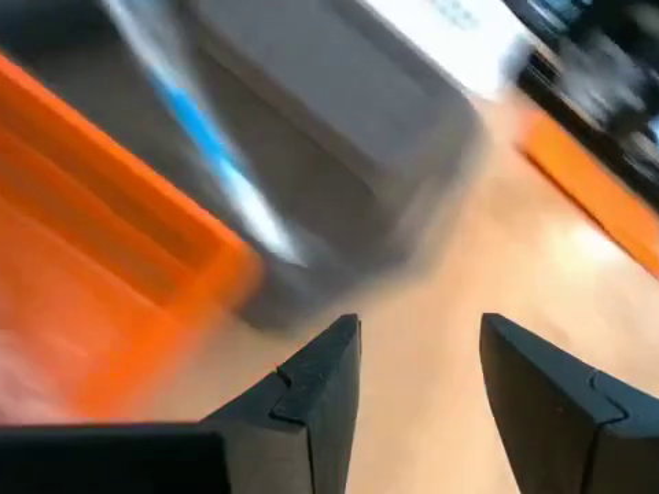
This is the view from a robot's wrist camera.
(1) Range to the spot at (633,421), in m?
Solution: 0.053 meters
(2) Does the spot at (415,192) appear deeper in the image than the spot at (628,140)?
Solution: Nope
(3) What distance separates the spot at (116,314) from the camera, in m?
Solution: 0.171 meters
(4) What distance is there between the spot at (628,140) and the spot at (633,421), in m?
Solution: 0.527 meters
